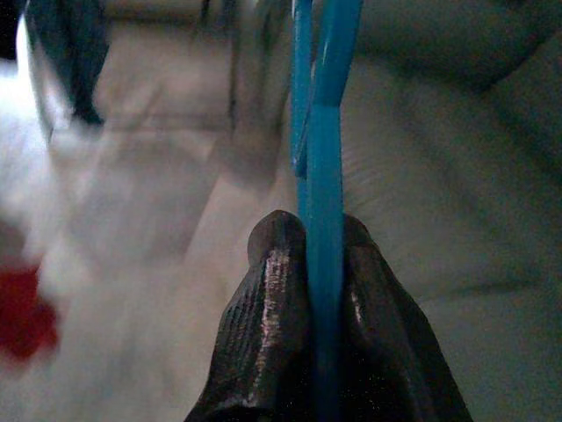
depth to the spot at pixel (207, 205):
91.7 cm
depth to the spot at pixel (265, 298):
6.1 cm
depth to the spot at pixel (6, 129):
93.0 cm
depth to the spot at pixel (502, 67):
83.7 cm
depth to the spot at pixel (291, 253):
7.0 cm
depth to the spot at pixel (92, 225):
82.6 cm
